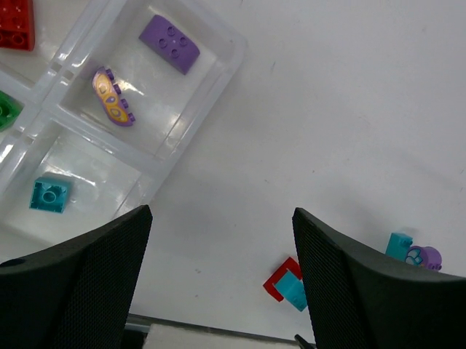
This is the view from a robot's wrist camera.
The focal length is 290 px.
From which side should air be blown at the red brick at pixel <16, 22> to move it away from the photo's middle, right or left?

right

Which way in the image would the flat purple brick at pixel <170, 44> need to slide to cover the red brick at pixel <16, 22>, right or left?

left

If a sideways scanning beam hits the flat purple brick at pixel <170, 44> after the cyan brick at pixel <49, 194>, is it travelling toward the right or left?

right

